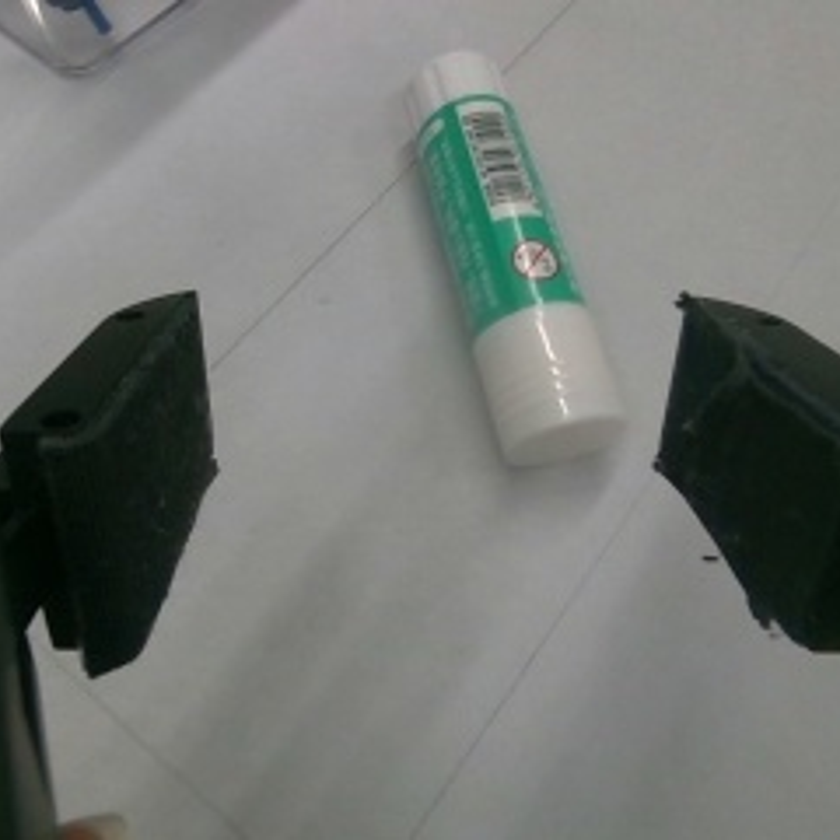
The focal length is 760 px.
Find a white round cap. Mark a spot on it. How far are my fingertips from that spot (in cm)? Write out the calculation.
Where the fingertips would meet: pixel (422, 387), depth ≈ 10.8 cm
White round cap: pixel (554, 407), depth ≈ 14.5 cm
Forward = object depth - fingertip depth = 14.5 - 10.8 = 3.7 cm
Right of the fingertips ≈ 2.7 cm
Down from the fingertips ≈ 0.2 cm
Straight-line distance = sqrt(forward^2 + right^2 + down^2) = sqrt(3.7^2 + 2.7^2 + 0.2^2) = 4.6 cm
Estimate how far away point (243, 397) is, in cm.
16.9
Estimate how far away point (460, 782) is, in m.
0.140
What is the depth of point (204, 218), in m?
0.187
